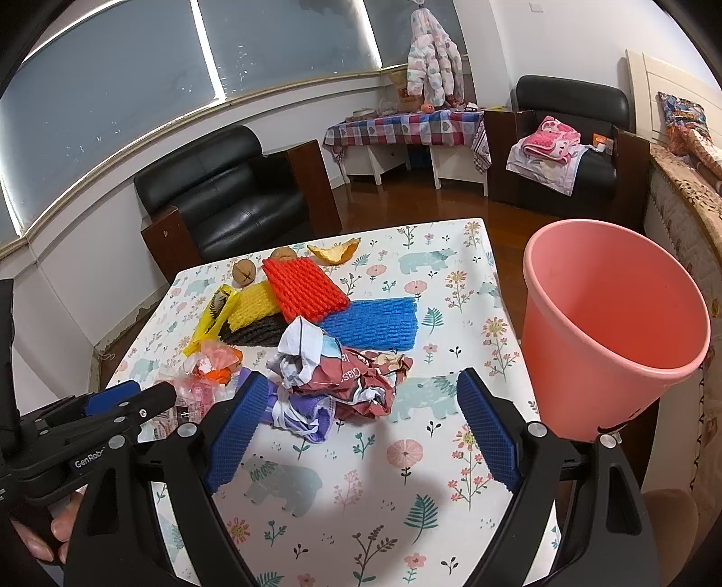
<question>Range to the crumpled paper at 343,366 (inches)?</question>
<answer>It's roughly 6.0 in from the lens.</answer>
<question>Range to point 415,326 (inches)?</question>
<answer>It's roughly 9.1 in from the lens.</answer>
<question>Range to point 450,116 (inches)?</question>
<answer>It's roughly 50.3 in from the lens.</answer>
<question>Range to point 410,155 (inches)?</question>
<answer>It's roughly 83.9 in from the lens.</answer>
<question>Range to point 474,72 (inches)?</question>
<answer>It's roughly 54.3 in from the lens.</answer>
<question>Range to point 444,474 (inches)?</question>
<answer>It's roughly 5.5 in from the lens.</answer>
